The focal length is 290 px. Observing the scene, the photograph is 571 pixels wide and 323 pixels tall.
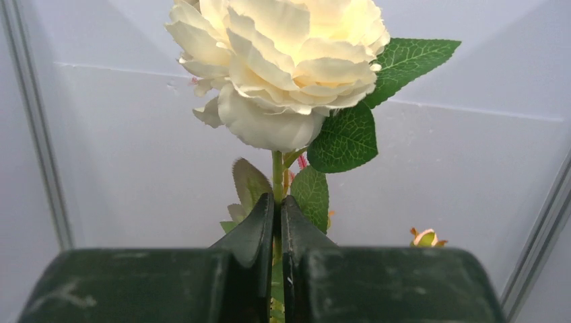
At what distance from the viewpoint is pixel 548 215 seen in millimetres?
593

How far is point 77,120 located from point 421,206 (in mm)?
872

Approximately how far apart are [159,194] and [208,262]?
80.5 centimetres

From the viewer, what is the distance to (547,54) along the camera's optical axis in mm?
529

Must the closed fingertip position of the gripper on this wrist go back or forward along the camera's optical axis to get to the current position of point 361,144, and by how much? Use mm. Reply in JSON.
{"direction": "back", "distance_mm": 35}

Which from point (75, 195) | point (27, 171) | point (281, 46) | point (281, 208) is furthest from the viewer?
point (75, 195)

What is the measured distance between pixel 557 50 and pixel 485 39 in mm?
122

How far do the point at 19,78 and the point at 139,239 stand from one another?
1.619 ft

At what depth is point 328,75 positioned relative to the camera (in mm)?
84

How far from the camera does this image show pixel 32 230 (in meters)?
0.760

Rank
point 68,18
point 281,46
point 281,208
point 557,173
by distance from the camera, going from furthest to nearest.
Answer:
point 68,18 → point 557,173 → point 281,208 → point 281,46

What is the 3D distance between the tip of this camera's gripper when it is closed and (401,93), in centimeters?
53.6

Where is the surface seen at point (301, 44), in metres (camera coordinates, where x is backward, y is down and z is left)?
(-0.084, -0.035, -0.006)

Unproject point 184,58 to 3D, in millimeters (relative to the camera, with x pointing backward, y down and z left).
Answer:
(-97, -36, 32)

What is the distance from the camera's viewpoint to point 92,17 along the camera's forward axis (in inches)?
25.82

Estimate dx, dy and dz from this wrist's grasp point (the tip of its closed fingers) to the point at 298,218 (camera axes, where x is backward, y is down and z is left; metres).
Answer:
(0.043, 0.001, -0.009)

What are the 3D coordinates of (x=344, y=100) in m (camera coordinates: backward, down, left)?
(-0.091, -0.020, -0.019)

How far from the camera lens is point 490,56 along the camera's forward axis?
0.546 metres

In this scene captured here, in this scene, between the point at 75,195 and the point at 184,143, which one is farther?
the point at 75,195

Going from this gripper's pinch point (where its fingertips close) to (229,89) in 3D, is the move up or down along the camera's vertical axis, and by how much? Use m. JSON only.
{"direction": "up", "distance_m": 0.042}

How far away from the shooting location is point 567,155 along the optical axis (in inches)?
22.36

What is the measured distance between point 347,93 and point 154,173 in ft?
2.457

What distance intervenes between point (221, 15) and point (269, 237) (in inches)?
2.78

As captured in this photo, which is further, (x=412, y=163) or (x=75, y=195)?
(x=75, y=195)

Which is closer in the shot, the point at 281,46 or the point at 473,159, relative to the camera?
the point at 281,46

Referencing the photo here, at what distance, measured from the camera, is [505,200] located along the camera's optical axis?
2.032 feet

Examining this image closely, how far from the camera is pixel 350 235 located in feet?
2.332
